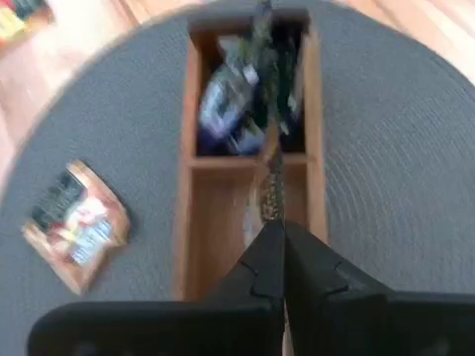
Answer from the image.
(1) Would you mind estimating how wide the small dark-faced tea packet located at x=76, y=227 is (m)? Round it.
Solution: About 0.06 meters across.
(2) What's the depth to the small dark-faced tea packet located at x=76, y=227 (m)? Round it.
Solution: 0.22 meters from the camera.
